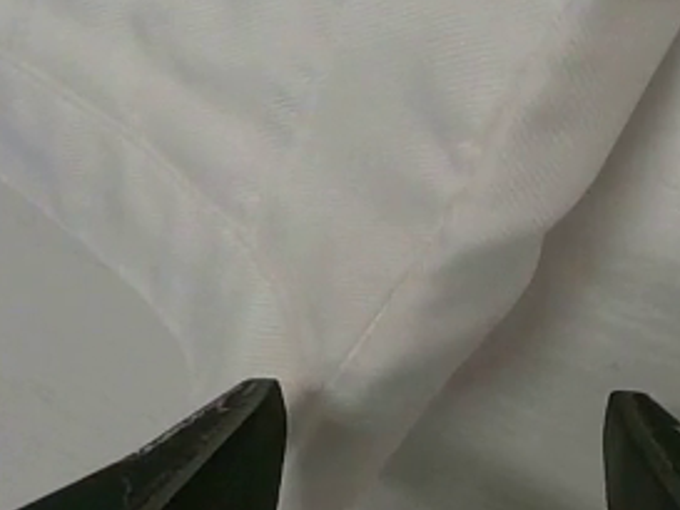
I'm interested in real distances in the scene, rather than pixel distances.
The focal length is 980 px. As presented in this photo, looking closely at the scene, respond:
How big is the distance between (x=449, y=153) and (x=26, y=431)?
0.14 m

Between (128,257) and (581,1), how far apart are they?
12.2 centimetres

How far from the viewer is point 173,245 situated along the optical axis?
0.698 feet

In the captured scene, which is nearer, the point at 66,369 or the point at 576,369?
the point at 576,369

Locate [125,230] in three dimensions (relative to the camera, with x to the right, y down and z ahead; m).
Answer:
(-0.046, -0.005, 0.223)

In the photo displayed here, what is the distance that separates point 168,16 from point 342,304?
7.1 cm

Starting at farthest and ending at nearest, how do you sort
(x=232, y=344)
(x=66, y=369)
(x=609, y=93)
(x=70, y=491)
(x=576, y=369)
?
(x=66, y=369) → (x=232, y=344) → (x=576, y=369) → (x=609, y=93) → (x=70, y=491)

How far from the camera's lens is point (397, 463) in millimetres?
198

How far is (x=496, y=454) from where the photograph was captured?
0.611 ft

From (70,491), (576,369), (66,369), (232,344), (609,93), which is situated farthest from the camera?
(66,369)

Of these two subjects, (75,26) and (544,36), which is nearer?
(544,36)

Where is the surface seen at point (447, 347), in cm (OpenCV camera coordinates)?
(1.8, 1.6, 16.3)

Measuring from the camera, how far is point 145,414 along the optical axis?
230 mm

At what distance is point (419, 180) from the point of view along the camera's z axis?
16.8cm

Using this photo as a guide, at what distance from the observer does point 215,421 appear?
0.13m

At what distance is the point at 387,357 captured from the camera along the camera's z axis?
0.17m

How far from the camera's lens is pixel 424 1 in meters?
0.17

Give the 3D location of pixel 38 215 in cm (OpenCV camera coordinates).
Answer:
(-6.9, -0.9, 23.9)

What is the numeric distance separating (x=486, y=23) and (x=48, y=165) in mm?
118

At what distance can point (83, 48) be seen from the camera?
0.719 ft

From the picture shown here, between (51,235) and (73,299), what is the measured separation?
0.052ft

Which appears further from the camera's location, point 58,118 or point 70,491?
point 58,118

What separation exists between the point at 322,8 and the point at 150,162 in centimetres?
5.5
